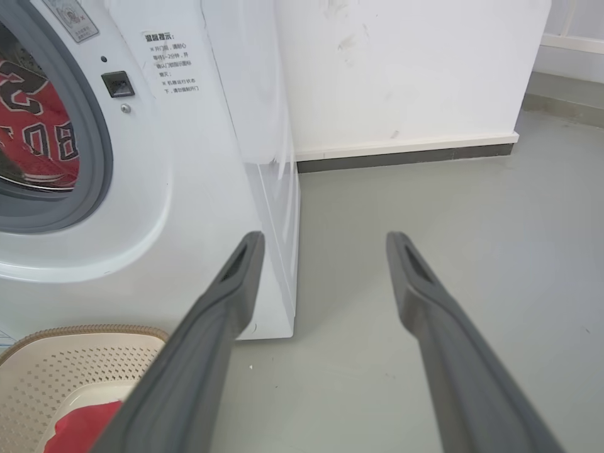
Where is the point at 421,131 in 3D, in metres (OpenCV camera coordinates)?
(0.357, -0.286, 0.910)

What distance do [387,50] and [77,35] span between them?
0.715 m

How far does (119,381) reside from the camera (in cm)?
56.7

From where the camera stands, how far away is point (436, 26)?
28.81 inches

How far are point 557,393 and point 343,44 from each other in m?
0.849

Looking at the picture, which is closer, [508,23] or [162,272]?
[162,272]

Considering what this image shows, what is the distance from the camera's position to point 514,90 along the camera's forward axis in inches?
32.23

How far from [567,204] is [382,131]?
1.724ft

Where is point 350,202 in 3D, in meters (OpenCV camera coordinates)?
(0.137, -0.071, 0.882)

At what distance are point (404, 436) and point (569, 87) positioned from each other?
55.14 inches

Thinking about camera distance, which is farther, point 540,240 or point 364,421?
point 540,240

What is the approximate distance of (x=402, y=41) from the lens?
29.87 inches

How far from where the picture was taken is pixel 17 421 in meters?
0.486

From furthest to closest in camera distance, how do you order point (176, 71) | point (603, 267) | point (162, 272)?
point (603, 267) > point (162, 272) > point (176, 71)

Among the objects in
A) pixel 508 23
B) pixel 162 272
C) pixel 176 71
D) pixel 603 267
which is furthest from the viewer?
pixel 508 23

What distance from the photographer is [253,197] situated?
0.359 meters

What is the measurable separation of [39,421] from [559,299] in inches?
37.59

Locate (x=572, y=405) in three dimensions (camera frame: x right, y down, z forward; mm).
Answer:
(415, 276, 438)

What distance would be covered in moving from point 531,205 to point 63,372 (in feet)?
3.530

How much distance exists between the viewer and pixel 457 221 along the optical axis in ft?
2.496

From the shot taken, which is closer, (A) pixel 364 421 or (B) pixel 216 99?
(B) pixel 216 99

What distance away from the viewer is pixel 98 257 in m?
0.453

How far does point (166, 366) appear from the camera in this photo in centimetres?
6.7
